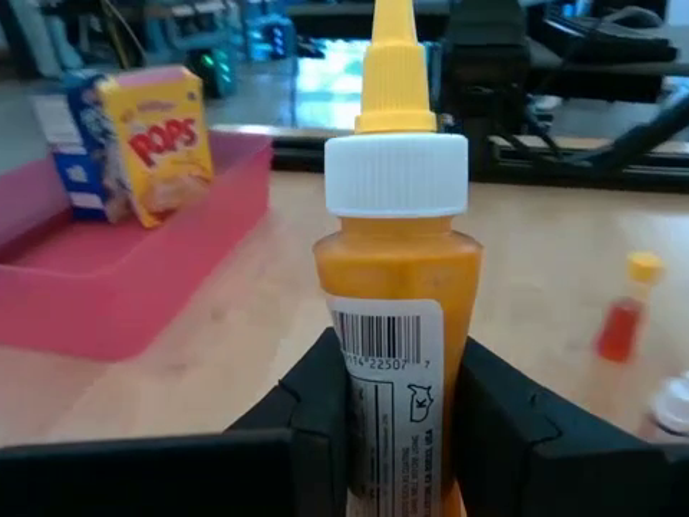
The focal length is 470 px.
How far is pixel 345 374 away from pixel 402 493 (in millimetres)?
25

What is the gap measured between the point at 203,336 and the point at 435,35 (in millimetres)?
741

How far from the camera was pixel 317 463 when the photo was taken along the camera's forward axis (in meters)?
0.044

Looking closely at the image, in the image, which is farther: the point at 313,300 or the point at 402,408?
the point at 313,300

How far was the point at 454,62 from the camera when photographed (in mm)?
448

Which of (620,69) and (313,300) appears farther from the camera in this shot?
(620,69)

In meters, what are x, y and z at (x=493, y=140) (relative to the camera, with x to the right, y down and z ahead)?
(0.163, -0.129, 0.506)

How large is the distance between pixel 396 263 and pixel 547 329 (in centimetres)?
25.3

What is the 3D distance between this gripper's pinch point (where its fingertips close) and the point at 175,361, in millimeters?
212

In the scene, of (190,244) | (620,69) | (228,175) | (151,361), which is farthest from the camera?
(620,69)

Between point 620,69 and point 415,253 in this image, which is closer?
point 415,253

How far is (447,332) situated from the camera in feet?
0.269

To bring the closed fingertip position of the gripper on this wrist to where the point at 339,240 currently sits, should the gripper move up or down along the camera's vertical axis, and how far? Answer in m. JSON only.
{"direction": "up", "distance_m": 0.023}

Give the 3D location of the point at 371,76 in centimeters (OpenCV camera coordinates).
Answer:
(0.5, -3.4, 8.6)

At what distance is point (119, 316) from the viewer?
0.261m

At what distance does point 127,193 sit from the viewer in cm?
42.6

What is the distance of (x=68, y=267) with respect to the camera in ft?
1.235

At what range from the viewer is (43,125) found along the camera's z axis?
0.397 metres

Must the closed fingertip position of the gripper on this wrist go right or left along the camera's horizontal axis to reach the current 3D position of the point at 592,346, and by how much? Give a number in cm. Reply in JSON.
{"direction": "right", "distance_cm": 13.9}

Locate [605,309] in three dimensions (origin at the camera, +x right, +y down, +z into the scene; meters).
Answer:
(0.177, 0.035, 0.310)

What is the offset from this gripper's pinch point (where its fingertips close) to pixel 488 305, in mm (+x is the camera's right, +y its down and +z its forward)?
(87, 12, 209)

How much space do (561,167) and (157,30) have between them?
4580 millimetres

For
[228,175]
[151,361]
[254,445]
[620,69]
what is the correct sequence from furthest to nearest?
[620,69] > [228,175] > [151,361] > [254,445]

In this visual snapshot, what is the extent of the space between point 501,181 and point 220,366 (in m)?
0.356

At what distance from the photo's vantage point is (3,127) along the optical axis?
12.407 feet

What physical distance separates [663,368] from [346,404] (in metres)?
0.270

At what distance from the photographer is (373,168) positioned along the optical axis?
0.081m
